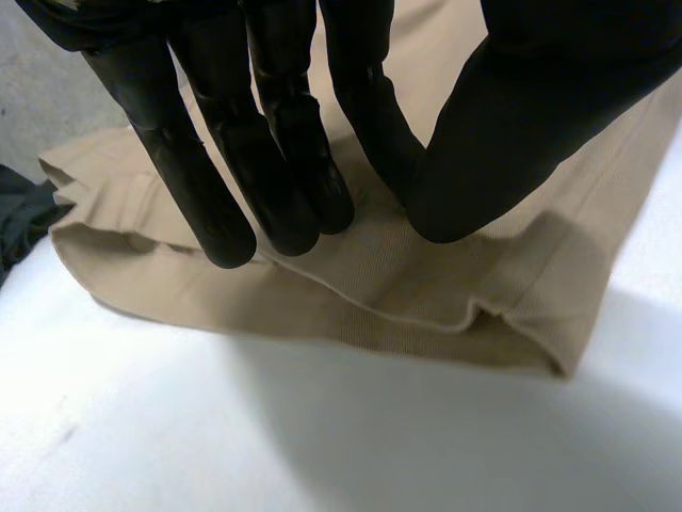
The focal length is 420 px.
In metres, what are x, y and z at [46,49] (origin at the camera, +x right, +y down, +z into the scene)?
(-0.405, -0.288, 0.568)

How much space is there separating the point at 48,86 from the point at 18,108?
49mm

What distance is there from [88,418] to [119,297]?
7.4 centimetres

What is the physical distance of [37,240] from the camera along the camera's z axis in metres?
0.361

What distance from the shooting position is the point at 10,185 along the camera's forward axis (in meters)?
0.439

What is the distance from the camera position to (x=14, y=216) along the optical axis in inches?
14.26

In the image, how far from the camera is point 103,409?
0.167 metres

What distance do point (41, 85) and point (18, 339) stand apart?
49.9 centimetres

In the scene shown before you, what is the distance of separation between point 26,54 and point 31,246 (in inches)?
14.55

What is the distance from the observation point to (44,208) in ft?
1.214

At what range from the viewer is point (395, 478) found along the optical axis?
0.124m

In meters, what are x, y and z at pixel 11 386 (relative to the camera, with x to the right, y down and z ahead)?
(-0.163, 0.063, 0.204)

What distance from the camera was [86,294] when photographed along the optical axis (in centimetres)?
24.6

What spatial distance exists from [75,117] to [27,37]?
10.7cm

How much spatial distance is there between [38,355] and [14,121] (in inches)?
20.46

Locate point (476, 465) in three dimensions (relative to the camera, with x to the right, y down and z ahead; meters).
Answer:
(0.039, 0.060, 0.122)

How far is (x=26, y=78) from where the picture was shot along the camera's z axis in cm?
56.6

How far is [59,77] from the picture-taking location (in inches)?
23.06
